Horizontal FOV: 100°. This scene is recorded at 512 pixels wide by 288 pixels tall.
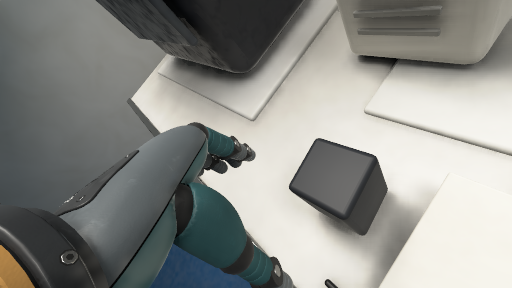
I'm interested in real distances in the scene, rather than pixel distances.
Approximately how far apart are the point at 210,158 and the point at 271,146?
0.33 meters

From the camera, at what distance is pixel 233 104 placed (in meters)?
0.67

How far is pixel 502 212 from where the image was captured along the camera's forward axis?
0.24 metres

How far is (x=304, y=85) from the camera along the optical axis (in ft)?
1.85

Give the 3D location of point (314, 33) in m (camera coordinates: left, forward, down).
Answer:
(-0.168, 0.624, -0.318)

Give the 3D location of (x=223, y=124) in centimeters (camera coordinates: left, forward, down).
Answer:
(10.2, 68.0, -6.1)

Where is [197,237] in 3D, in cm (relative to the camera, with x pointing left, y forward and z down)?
(2.5, 9.3, 4.0)

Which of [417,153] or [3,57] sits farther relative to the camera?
[3,57]

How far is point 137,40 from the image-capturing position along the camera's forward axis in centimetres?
202.3

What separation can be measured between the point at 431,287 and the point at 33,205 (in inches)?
114.29

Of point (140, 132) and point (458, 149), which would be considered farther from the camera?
point (140, 132)

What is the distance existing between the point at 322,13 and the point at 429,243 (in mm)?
633

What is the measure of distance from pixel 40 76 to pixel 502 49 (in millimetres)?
2549

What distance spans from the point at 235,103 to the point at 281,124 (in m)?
0.19

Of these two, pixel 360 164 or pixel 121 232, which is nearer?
pixel 121 232

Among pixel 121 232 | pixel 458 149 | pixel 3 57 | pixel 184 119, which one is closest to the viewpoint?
pixel 121 232

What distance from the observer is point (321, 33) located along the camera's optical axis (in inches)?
24.64

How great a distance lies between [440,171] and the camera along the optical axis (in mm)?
326

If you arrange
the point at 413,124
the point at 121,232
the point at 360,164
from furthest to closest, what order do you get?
1. the point at 413,124
2. the point at 360,164
3. the point at 121,232

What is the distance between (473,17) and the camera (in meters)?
0.29

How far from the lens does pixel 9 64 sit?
1.60 metres

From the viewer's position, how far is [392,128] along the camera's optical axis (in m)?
0.39

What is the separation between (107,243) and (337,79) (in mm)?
541
